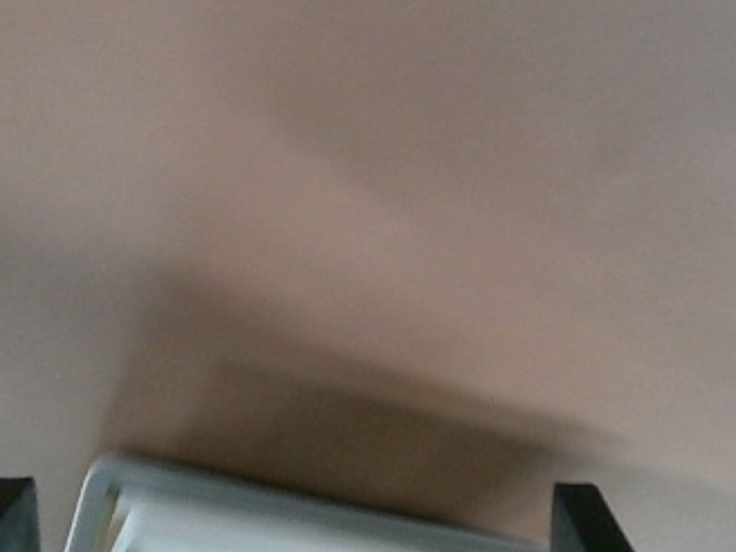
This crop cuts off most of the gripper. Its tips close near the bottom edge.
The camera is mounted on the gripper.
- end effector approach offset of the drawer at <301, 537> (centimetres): 30.6
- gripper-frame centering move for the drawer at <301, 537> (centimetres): left by 1.6, down by 15.3
